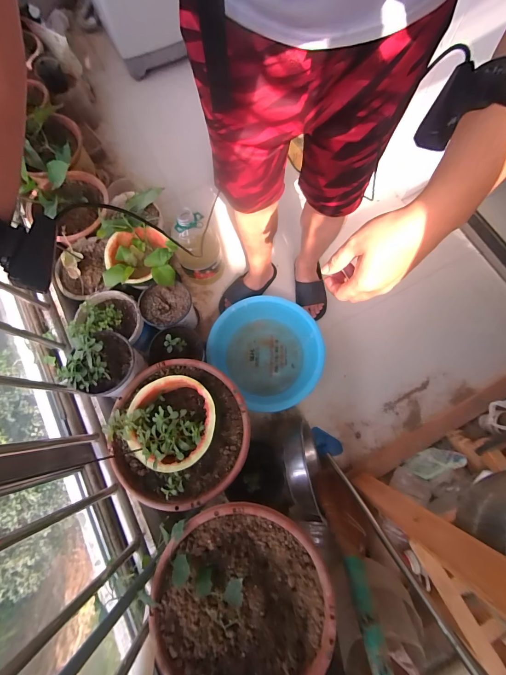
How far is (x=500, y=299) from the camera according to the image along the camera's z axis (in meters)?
1.05

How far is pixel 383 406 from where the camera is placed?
96.6 centimetres

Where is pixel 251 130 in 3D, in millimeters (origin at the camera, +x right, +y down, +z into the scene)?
(-3, -349, 488)

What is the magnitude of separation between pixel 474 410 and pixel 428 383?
14.6 centimetres

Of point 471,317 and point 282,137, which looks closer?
point 282,137

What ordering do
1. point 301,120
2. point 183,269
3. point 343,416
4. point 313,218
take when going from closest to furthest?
point 301,120 → point 313,218 → point 343,416 → point 183,269

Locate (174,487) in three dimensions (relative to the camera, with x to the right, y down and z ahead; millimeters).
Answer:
(-178, 338, 653)

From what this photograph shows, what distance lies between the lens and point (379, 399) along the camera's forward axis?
97.1 centimetres

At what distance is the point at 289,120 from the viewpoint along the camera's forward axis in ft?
1.53

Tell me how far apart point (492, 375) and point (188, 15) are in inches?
47.25

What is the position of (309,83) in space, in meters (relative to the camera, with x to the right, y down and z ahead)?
(0.082, -0.366, 0.418)

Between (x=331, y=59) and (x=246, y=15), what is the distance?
121mm

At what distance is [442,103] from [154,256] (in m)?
0.74

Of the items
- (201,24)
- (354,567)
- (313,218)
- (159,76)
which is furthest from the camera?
(159,76)

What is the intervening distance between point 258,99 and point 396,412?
3.039 ft

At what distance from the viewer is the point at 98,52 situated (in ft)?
4.56

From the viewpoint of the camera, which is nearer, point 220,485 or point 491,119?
point 491,119

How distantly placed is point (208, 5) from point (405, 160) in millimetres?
1089

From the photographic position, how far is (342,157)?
1.702ft

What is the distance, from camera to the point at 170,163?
1.33 metres

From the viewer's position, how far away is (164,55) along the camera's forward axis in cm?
142.0

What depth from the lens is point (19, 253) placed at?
0.26 metres

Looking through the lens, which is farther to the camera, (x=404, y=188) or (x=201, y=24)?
(x=404, y=188)
